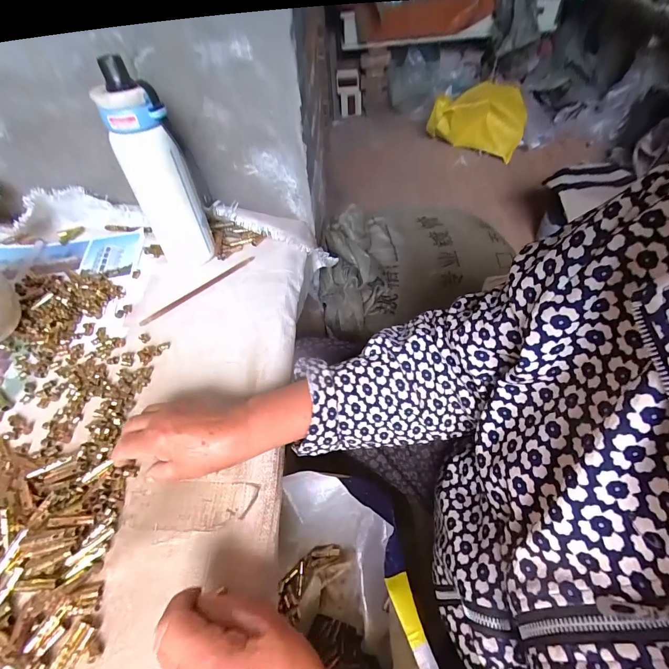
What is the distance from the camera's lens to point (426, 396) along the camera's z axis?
33.6cm

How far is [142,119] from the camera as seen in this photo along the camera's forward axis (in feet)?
1.27

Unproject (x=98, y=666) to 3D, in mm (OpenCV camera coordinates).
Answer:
(-182, 257, 274)

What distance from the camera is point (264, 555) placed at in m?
0.31

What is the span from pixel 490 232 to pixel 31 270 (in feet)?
3.22

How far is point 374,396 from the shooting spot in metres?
0.33

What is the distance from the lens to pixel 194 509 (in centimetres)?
32.9

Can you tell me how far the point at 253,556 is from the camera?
30.9 centimetres

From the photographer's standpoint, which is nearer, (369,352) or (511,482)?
(511,482)

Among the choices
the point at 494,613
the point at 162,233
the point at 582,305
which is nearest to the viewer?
the point at 582,305

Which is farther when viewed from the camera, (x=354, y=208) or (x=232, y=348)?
(x=354, y=208)

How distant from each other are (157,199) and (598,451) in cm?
51.6

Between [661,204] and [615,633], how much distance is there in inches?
8.86

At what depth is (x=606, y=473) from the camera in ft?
0.63

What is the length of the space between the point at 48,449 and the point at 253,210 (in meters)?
0.42

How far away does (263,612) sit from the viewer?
24.8cm

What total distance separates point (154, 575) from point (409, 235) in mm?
843

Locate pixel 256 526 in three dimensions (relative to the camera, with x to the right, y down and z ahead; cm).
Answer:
(-7.1, 17.4, 32.1)

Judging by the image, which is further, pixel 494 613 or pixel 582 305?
pixel 494 613

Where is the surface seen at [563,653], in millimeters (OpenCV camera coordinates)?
(123, 172, 191)

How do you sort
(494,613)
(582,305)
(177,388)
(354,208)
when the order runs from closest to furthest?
(582,305)
(494,613)
(177,388)
(354,208)

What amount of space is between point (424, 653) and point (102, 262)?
0.63 meters

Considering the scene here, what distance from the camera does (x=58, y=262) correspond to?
560mm
